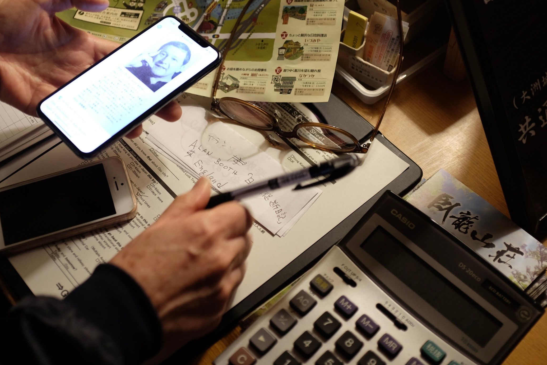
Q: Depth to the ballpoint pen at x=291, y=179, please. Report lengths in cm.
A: 42.4 cm, roughly.
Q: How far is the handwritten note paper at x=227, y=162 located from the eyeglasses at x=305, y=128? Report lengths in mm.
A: They're about 76 mm apart.
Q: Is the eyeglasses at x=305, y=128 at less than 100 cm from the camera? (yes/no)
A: Yes
